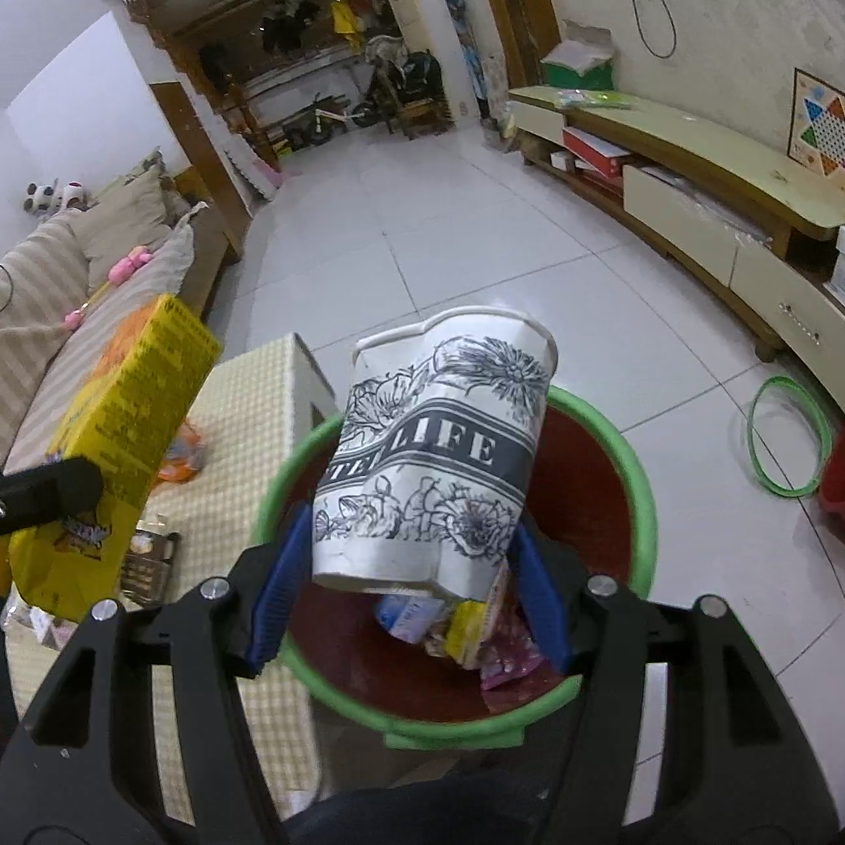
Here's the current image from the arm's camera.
1. A card covers exactly one half of the image, right or left. Which half must it be if the part of the green-rimmed bin at (639,481) is showing?
left
2. One statement says the green-rimmed bin at (639,481) is right of the image centre; another says it is left. Which should be accepted, the first or the second?
the first
